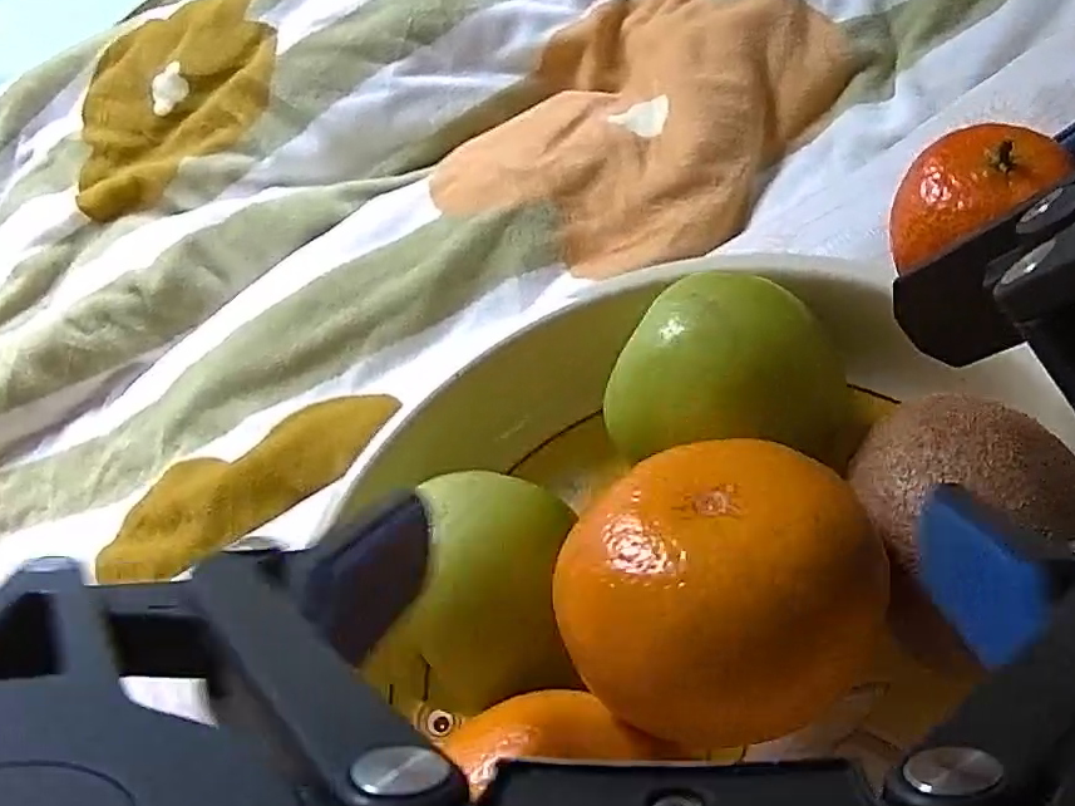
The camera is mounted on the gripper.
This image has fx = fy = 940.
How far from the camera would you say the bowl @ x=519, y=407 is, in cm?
23.9

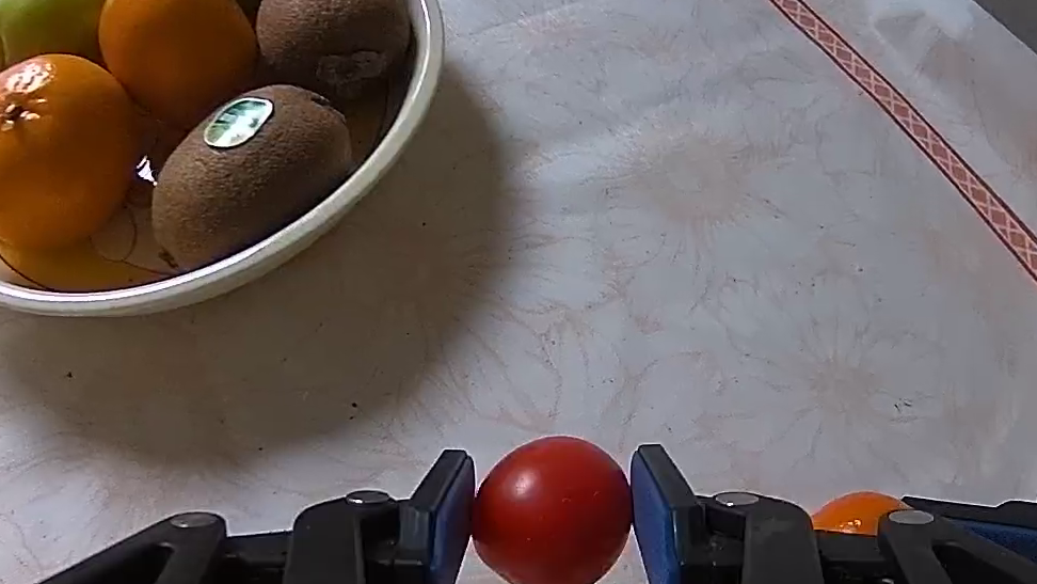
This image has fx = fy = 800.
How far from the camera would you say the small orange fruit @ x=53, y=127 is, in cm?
19.3

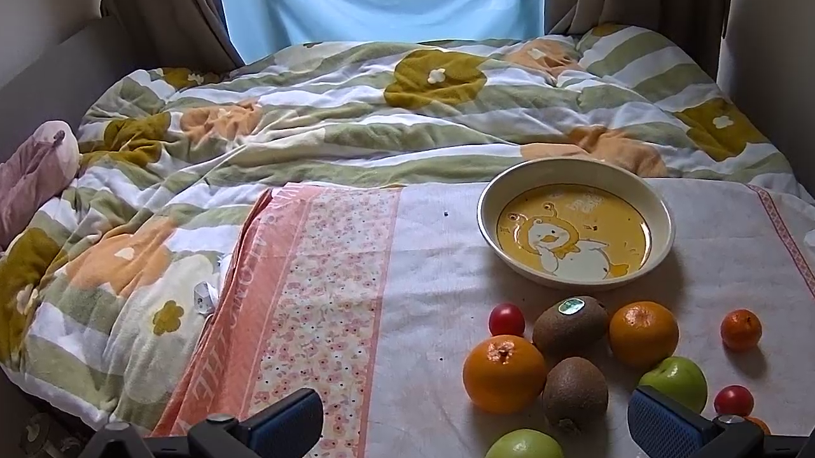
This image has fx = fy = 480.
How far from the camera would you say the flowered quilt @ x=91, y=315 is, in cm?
65.1

